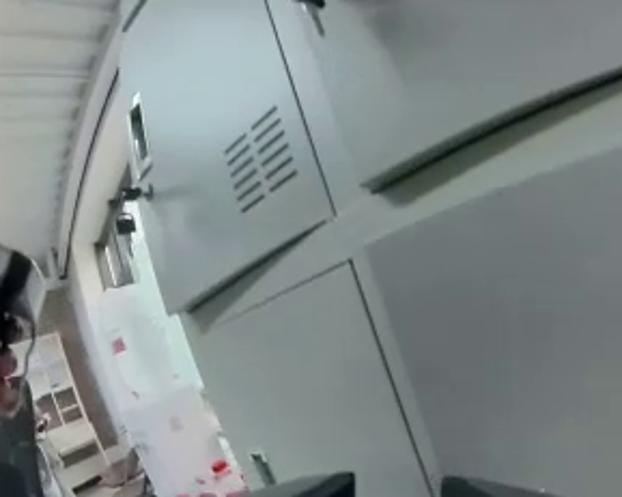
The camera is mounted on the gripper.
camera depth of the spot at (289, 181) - 240 mm.
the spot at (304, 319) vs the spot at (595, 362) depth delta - 148 mm.
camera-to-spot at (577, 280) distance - 105 mm.
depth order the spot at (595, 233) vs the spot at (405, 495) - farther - The spot at (405, 495).
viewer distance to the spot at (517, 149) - 132 mm.
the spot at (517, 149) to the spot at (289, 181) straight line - 152 mm.
